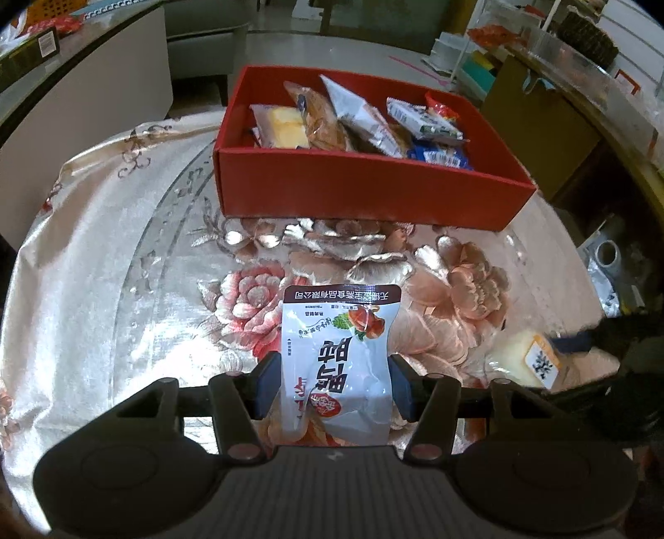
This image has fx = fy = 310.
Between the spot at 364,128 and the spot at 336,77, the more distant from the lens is the spot at 336,77.
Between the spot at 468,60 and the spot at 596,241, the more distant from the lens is the spot at 468,60.
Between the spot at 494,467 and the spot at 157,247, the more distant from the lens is the spot at 157,247.
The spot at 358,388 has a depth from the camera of 14 cm.
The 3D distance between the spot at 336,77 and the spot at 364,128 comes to 13 cm.
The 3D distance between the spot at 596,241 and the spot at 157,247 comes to 69 cm.
